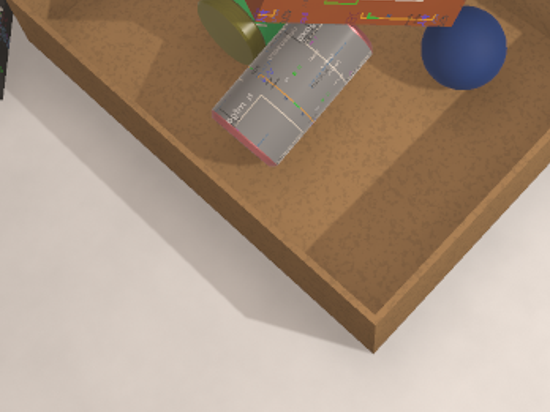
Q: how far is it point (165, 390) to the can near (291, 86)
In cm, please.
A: 23.8 cm
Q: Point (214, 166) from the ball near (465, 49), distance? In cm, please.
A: 21.6 cm
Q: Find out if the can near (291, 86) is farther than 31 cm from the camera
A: yes
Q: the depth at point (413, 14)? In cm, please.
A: 70.0 cm
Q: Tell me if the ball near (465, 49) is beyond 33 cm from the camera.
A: yes
